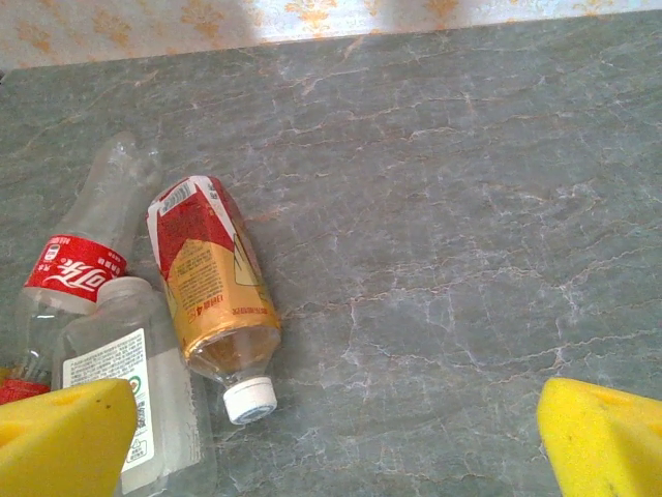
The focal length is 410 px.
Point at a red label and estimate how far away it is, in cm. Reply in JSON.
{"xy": [74, 264], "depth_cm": 31.1}
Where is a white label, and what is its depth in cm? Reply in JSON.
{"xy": [122, 357], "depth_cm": 26.5}
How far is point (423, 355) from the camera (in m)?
0.272
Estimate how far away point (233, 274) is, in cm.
26.8
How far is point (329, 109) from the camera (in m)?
0.413
